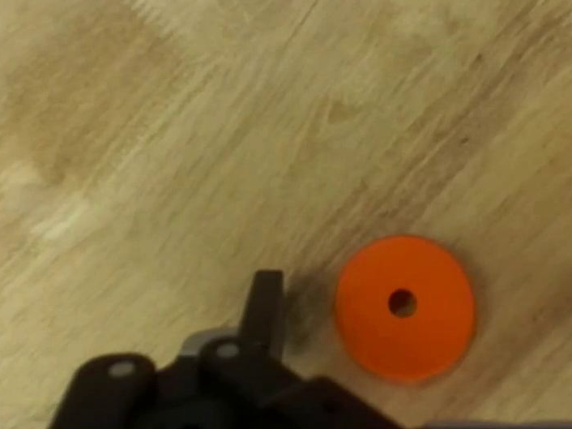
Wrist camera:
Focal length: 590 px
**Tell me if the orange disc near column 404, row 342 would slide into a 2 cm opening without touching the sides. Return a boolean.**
false

